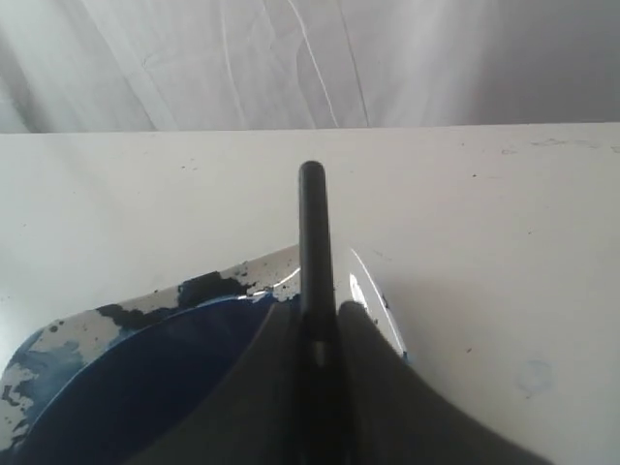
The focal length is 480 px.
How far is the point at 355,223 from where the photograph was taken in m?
0.35

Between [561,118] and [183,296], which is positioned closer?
[183,296]

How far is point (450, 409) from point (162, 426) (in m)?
0.22

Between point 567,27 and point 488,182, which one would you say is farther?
point 567,27

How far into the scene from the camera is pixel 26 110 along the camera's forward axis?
110.3cm

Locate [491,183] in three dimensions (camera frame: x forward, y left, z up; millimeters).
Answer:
(332, -127, 20)

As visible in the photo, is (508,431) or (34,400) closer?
(508,431)

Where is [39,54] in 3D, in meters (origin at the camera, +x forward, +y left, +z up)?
(0.915, 0.512, 0.300)

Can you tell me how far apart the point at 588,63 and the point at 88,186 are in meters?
0.54

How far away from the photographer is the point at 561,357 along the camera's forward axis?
0.707ft

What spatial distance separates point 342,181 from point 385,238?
9.3 centimetres

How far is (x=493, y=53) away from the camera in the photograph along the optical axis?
1.442 ft

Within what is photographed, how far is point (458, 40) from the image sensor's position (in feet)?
1.48

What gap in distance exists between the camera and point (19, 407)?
0.916 feet

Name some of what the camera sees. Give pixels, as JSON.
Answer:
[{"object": "black brush handle", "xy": [312, 223]}]

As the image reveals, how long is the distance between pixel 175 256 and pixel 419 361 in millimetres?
226

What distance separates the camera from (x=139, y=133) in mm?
683

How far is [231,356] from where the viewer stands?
0.27 metres
